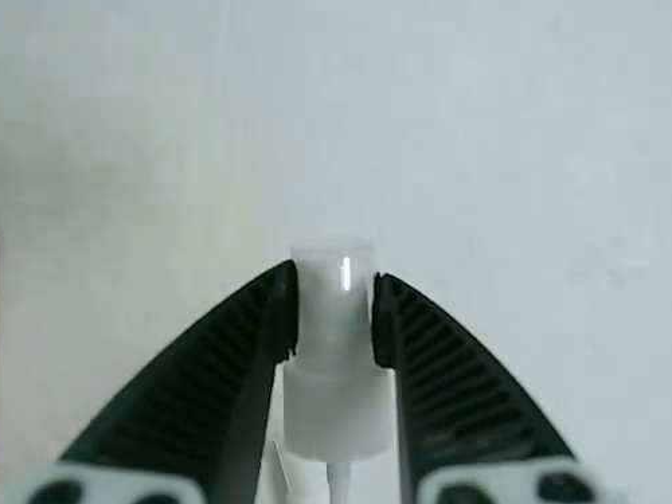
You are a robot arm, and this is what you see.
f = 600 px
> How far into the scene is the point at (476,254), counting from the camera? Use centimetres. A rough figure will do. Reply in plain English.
From the lens, the point at (476,254) is about 28 cm away.
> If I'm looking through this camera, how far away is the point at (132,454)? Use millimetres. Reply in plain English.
From the lens, the point at (132,454) is about 88 mm away.
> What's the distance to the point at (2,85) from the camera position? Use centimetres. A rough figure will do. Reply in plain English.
The estimated depth of the point at (2,85) from the camera is 25 cm.
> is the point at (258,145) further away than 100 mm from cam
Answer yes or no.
Yes.
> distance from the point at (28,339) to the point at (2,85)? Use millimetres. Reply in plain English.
The actual distance between the point at (28,339) and the point at (2,85) is close to 105 mm.
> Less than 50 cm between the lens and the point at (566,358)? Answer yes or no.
Yes.
